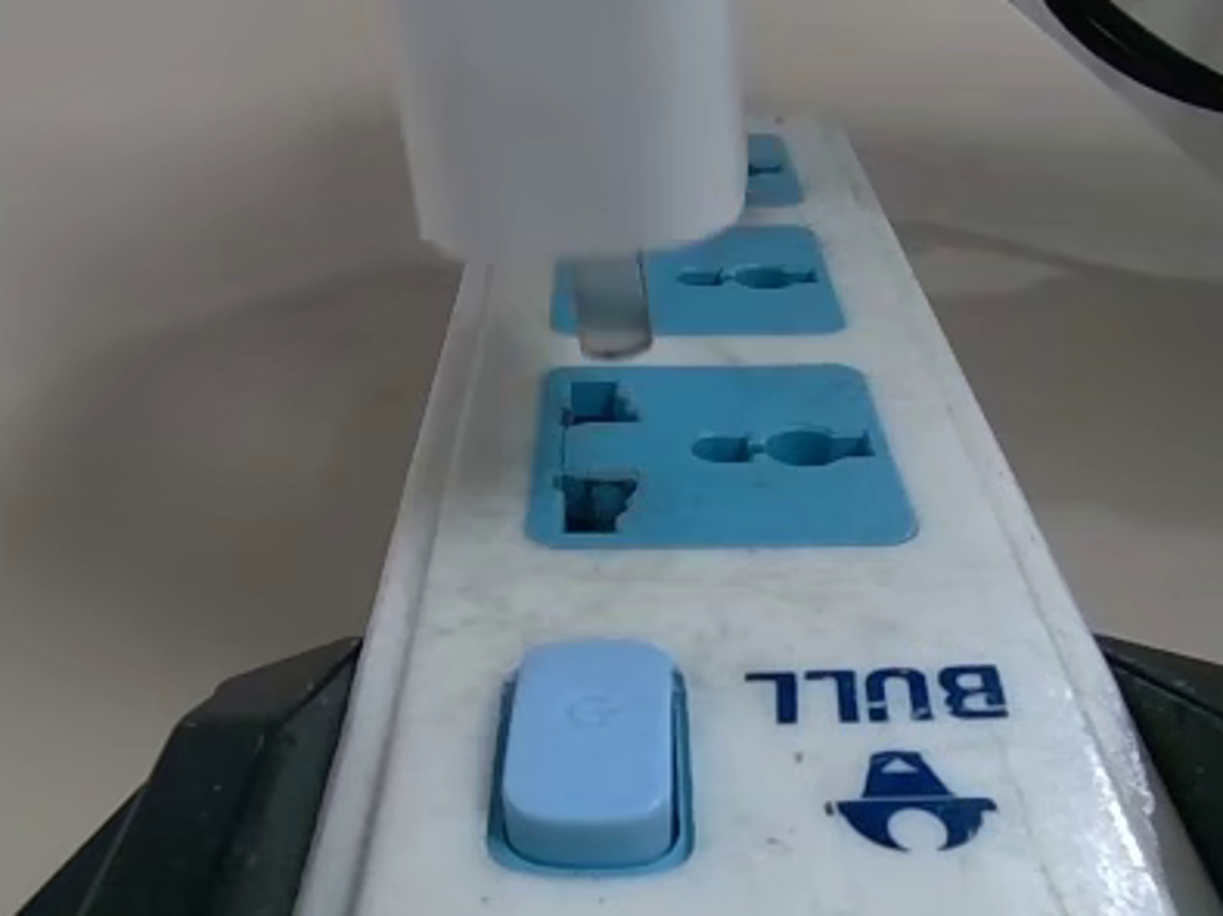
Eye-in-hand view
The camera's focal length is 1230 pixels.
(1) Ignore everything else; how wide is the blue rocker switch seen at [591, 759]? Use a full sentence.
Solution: The blue rocker switch seen at [591, 759] has a width of 1.2 cm.
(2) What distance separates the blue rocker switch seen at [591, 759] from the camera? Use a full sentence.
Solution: The range from the camera to the blue rocker switch seen at [591, 759] is 7.7 cm.
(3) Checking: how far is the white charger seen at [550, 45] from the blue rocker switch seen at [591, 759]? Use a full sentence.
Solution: distance from the white charger seen at [550, 45] to the blue rocker switch seen at [591, 759] is roughly 4.4 cm
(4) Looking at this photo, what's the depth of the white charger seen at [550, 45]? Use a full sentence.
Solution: From the lens, the white charger seen at [550, 45] is about 7.3 cm away.
